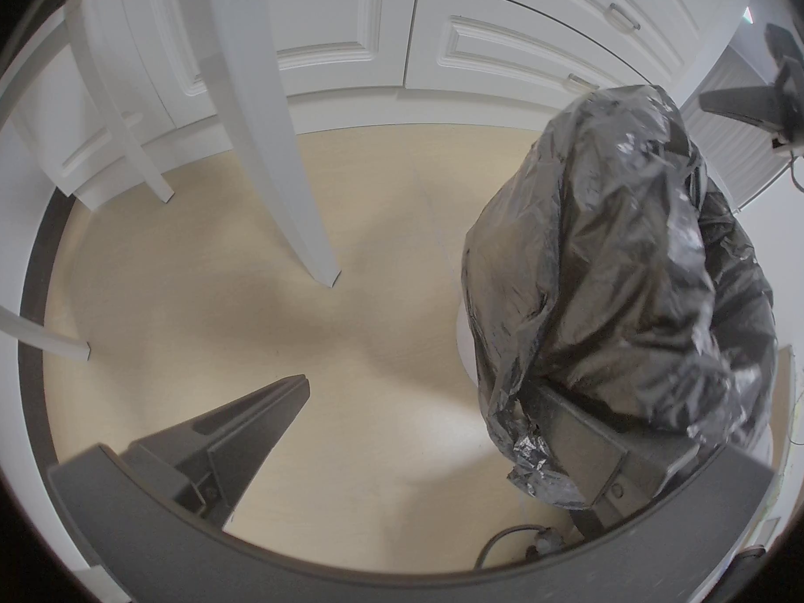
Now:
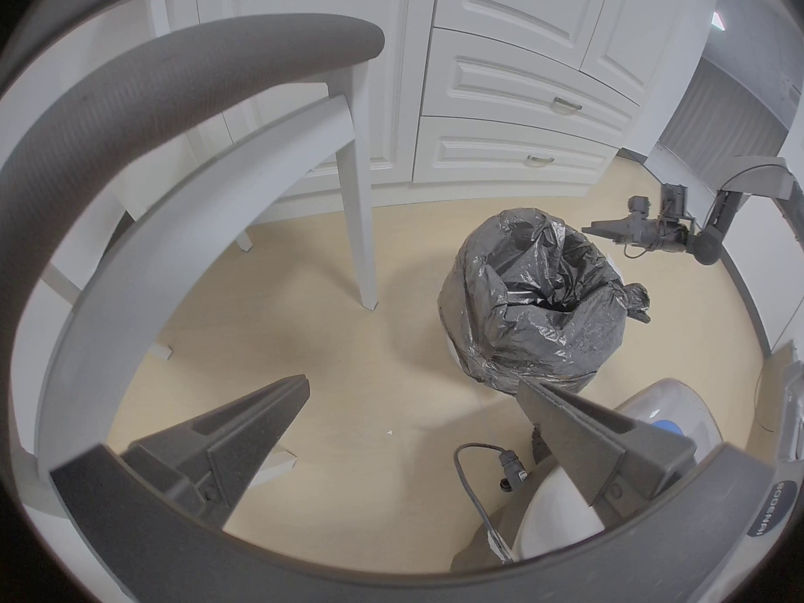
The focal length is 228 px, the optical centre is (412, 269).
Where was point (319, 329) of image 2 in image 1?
[246, 320]
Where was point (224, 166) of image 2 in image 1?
moved
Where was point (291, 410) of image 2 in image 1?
on the gripper
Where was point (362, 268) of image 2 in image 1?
[279, 208]
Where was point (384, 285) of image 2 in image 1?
[353, 243]
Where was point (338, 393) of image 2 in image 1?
hidden
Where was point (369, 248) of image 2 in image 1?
[280, 153]
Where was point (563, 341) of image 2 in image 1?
moved
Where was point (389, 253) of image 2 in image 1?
[364, 192]
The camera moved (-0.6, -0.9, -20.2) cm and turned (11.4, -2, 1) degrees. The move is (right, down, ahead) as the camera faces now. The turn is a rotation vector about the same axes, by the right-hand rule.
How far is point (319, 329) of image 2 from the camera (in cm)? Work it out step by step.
In image 1: (246, 320)
Lens distortion: too large to triangulate
Depth ≈ 42.7 cm
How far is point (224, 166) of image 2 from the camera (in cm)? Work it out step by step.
In image 1: it moved, so can't triangulate
Depth ≈ 7.4 cm
